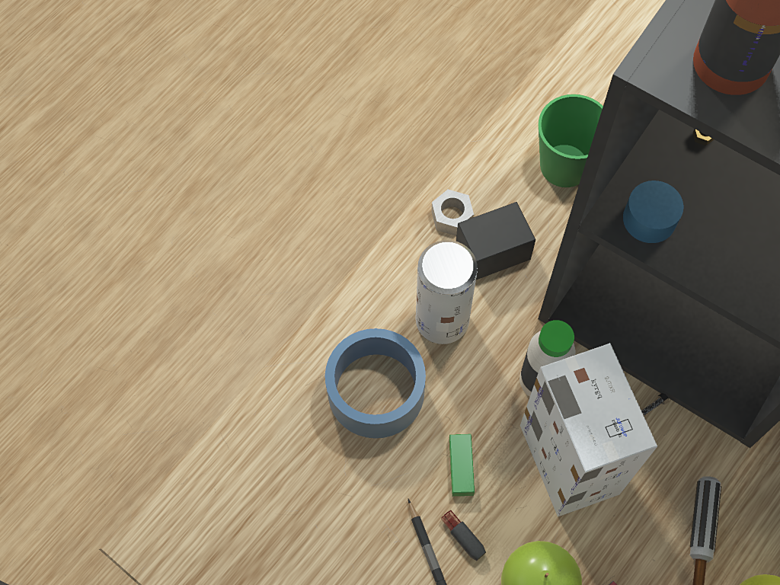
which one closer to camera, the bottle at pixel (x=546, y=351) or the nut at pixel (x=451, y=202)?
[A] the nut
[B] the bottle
B

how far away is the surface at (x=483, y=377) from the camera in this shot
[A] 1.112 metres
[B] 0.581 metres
A

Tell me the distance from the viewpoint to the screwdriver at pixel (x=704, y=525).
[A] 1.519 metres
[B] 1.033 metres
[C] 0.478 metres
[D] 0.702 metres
B

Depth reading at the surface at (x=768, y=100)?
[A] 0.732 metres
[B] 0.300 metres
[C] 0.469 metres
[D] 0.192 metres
A

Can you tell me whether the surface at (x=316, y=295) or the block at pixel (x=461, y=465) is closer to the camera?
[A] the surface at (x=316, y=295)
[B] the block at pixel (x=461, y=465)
B

